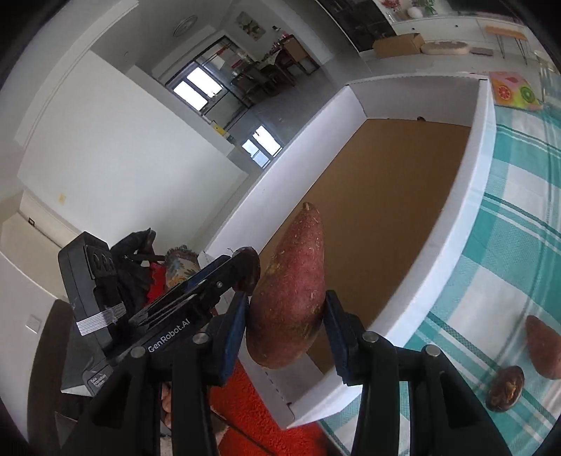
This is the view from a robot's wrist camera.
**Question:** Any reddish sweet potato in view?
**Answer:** Yep

